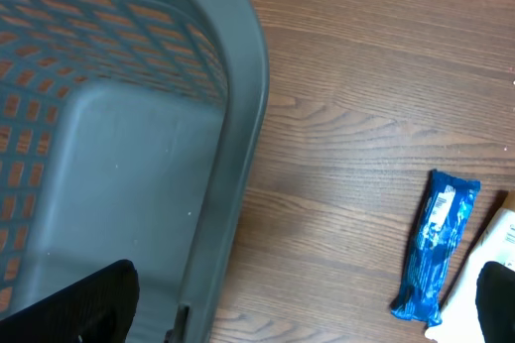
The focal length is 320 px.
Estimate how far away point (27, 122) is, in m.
0.338
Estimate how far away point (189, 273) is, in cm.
13.1
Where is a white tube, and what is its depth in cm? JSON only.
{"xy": [507, 243], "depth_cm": 37.3}
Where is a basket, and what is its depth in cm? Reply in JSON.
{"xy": [126, 65], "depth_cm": 32.8}
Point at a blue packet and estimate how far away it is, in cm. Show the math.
Location: (452, 194)
Endpoints: (414, 319), (456, 178)
Size in pixels = √((456 − 414)² + (319 − 178)²) = 147 px
Physical size ≈ 18.0 cm
Depth = focal length × physical size ÷ size in pixels = 320 × 18.0 ÷ 147 = 39.2 cm
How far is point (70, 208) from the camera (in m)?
0.411
